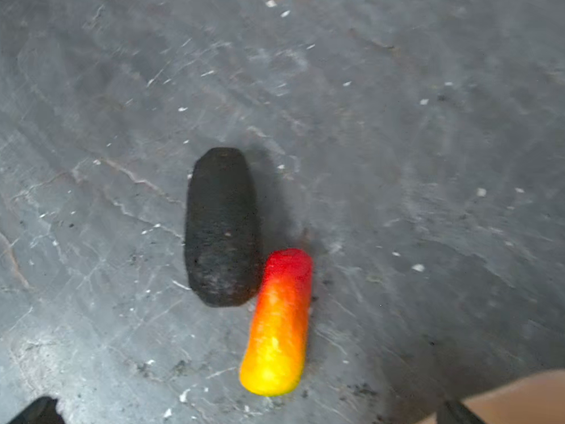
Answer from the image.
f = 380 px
How far is the spot at 202,278 from me, looking through this camera? Depth: 21.8 cm.
How far are the spot at 270,145 and the spot at 202,278 from each other? It comes to 10.2 cm.
Say whether the spot at 125,81 is located less than 20 cm from the camera that shot this. (yes/no) no
how far away is the spot at 37,161 from the camera in this shot 25.9 cm from the camera.
Report the depth difference of the spot at 309,5 with respect to the spot at 363,373. Just about 4.8 cm.
How far is the spot at 270,145 from me, looking through this camera? I'd say 27.1 cm.
I'd like to know the distance between the spot at 363,373 and the spot at 37,161. Somewhere around 25.7 cm.
Depth reading at the spot at 255,166? 26.7 cm, roughly.
